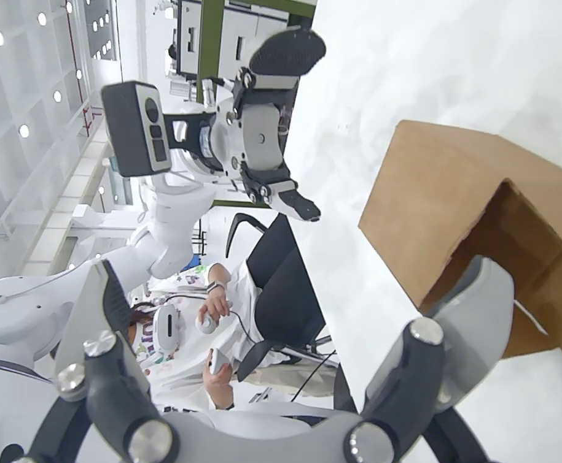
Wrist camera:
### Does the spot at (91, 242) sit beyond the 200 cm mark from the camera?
Yes

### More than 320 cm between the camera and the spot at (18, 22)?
Yes

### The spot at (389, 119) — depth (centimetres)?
~31 cm

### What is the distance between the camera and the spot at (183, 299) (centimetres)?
~97 cm

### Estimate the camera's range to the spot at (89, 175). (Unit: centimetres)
~583 cm

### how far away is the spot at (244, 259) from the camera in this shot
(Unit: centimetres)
~107 cm

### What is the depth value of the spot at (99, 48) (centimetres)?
~595 cm

